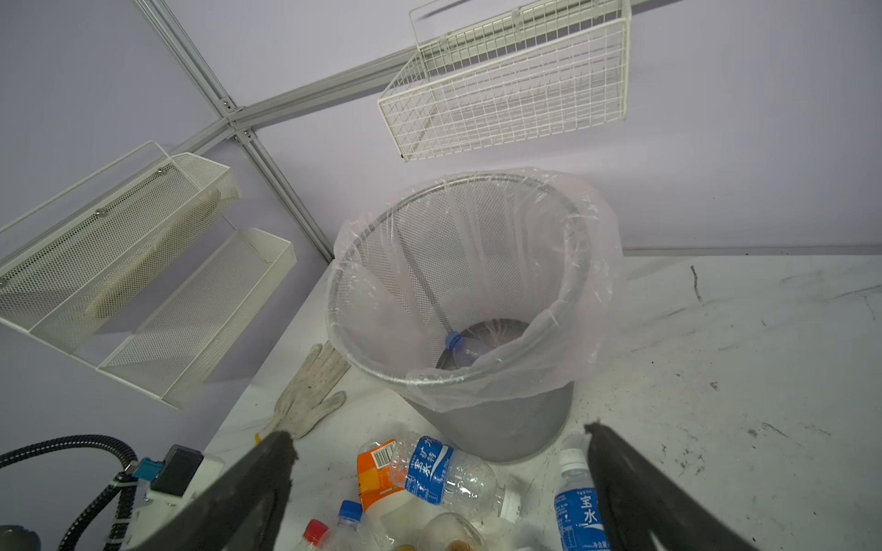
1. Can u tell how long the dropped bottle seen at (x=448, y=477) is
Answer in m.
0.163 m
